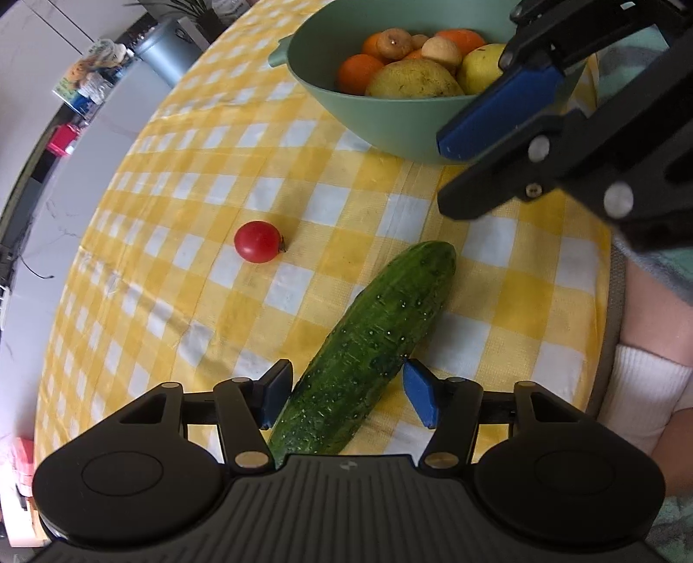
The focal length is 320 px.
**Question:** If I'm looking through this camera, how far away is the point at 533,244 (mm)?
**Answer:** Estimated at 161 millimeters.

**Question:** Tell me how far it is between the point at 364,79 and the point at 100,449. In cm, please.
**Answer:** Just about 23.8 centimeters.

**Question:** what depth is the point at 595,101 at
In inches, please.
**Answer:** Close to 6.6 inches.

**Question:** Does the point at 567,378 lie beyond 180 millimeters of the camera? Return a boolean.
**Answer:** False

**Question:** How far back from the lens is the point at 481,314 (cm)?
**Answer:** 16.1 centimeters, roughly.

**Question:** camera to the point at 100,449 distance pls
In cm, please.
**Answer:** That's 4.9 centimeters.

